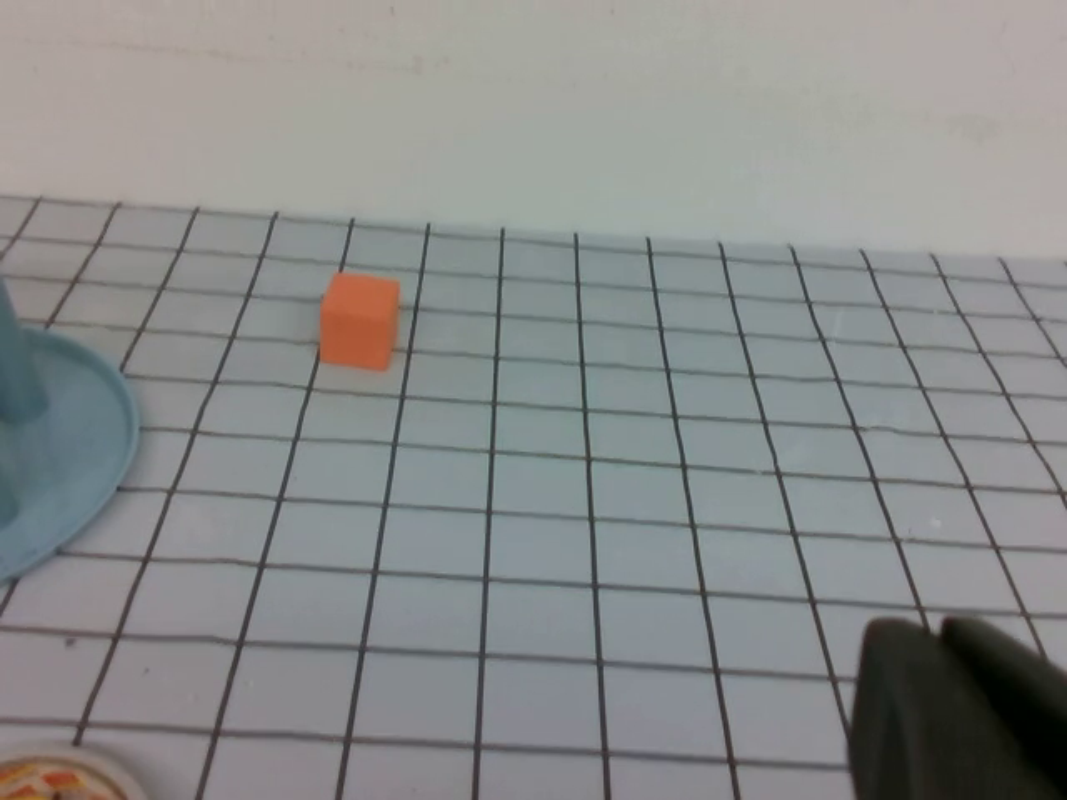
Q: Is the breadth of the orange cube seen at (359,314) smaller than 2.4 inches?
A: Yes
